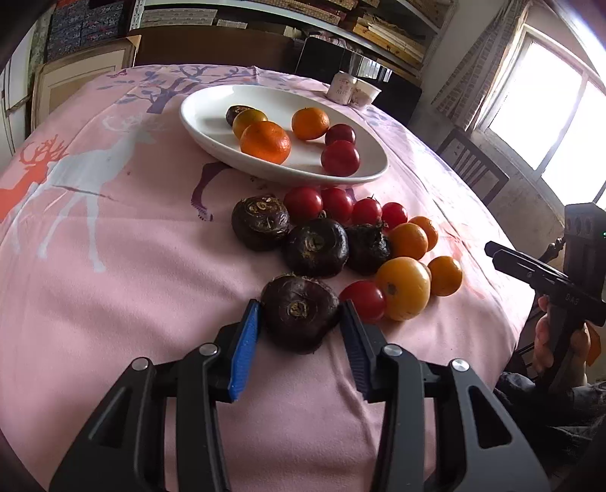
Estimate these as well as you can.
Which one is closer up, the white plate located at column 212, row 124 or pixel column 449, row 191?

the white plate located at column 212, row 124

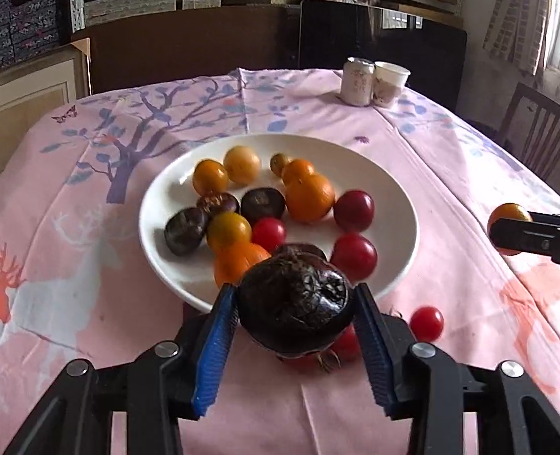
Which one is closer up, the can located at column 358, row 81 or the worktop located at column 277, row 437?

the worktop

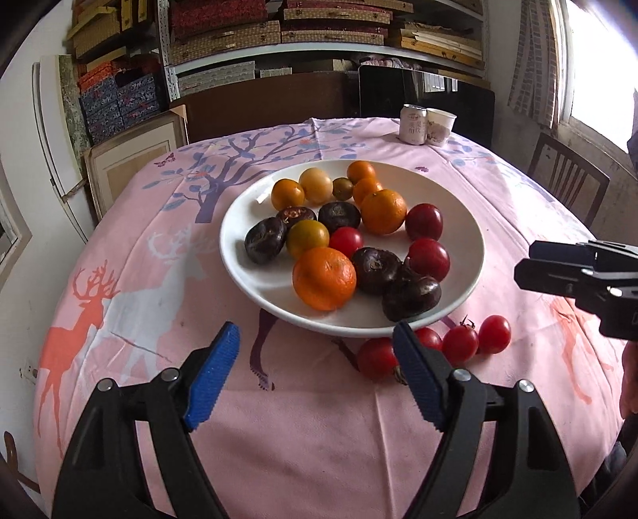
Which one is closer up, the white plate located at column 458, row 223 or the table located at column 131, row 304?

the table

